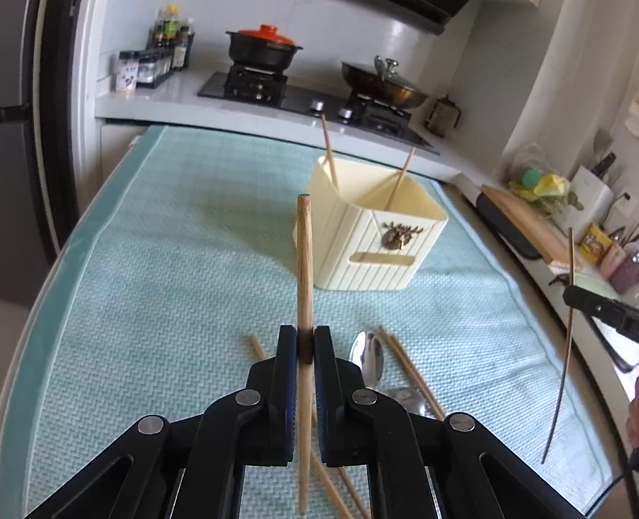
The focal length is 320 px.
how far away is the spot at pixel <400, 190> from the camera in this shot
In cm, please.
Around 45.3 cm.

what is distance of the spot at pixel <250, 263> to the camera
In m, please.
Around 0.386 m.

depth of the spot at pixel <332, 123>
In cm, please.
Around 79.5 cm.

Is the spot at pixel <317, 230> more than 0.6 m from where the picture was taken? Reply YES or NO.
NO.

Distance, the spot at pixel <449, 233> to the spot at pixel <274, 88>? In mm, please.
Around 649 mm.

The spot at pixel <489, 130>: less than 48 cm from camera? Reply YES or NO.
NO.

